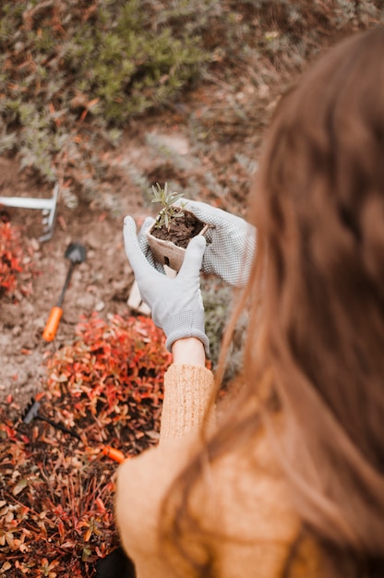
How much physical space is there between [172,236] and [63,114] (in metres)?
1.62

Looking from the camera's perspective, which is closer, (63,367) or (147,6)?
(63,367)

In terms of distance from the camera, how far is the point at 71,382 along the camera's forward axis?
8.47 feet

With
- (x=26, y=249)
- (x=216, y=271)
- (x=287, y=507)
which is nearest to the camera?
(x=287, y=507)

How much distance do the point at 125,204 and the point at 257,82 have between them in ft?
5.35

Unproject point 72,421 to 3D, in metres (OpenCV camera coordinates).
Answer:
(-0.68, 0.75, 2.55)

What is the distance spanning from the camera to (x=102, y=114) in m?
3.32

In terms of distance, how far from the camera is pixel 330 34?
391 centimetres

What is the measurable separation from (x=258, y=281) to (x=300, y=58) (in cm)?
333

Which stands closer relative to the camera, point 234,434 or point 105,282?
point 234,434

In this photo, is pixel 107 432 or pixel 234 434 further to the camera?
pixel 107 432

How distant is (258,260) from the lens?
1055 mm

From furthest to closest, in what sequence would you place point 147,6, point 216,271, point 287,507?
point 147,6, point 216,271, point 287,507

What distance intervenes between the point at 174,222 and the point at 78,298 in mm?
1058

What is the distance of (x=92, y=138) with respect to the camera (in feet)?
10.6

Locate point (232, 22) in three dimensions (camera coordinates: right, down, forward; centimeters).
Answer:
(33, -217, 368)

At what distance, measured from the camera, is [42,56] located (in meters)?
3.09

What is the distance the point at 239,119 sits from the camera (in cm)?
362

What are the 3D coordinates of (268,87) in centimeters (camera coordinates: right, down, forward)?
(64, -170, 379)

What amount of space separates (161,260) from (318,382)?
1536 mm

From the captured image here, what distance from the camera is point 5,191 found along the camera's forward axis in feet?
10.0

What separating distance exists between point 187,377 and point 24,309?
1.45m

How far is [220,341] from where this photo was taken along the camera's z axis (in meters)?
2.85
